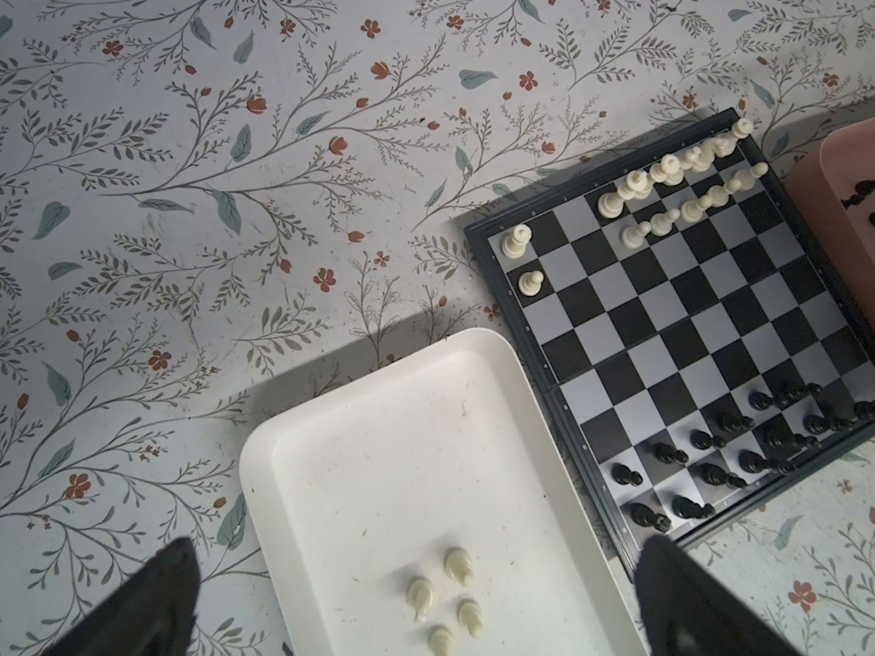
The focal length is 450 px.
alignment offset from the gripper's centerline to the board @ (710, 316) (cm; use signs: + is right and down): (21.8, 6.4)
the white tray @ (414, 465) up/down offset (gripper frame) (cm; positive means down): 14.3
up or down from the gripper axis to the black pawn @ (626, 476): down
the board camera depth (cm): 32.7
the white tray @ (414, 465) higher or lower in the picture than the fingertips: higher
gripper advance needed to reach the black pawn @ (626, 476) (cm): 15.1
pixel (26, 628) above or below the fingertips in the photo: below
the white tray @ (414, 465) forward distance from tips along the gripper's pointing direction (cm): 17.1
